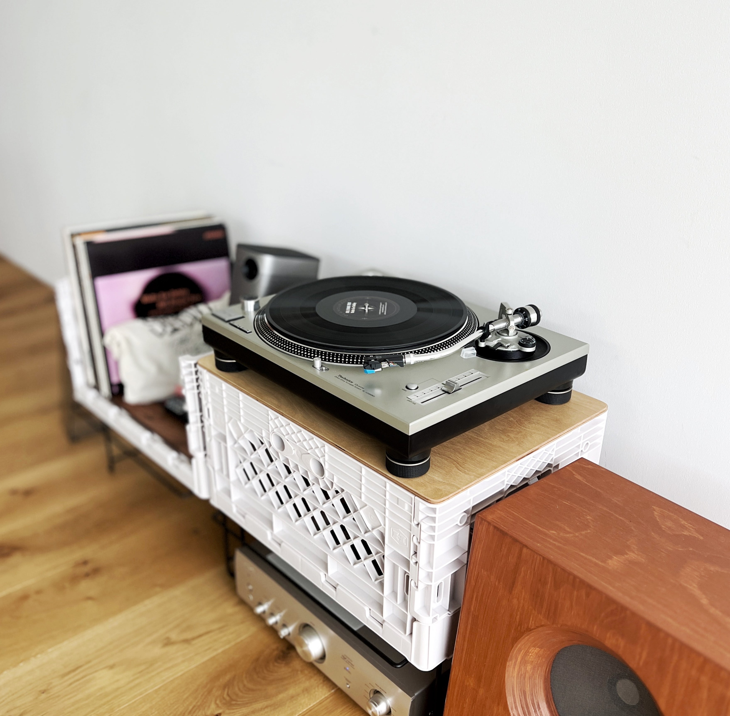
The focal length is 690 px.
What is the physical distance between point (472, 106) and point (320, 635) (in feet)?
2.98

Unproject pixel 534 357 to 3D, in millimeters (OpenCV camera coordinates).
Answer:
(233, -1, 945)

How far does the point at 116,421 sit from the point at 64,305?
30cm

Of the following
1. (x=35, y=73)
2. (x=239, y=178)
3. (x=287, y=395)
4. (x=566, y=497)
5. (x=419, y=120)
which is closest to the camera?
(x=566, y=497)

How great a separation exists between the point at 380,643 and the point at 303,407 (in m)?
0.39

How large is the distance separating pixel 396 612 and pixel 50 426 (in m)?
1.46

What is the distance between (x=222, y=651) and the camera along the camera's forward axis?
1.26 meters

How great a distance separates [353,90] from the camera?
1.32m

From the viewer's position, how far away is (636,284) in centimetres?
100

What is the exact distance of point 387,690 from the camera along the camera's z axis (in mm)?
1031

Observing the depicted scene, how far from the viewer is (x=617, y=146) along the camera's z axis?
97 cm

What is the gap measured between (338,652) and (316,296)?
22.7 inches

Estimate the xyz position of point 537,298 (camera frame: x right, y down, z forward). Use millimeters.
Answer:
(287, -99, 1142)

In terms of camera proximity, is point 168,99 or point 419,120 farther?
point 168,99

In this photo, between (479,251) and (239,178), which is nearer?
(479,251)

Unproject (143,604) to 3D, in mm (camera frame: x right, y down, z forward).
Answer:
(-441, 492, 1371)

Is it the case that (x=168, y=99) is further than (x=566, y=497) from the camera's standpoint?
Yes

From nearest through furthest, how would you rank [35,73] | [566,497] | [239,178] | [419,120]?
[566,497]
[419,120]
[239,178]
[35,73]

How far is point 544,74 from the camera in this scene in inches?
40.2

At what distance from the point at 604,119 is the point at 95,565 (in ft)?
4.28

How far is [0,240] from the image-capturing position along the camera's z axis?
10.9 ft

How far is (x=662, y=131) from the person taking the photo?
3.02ft

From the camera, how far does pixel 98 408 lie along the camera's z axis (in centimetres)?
167
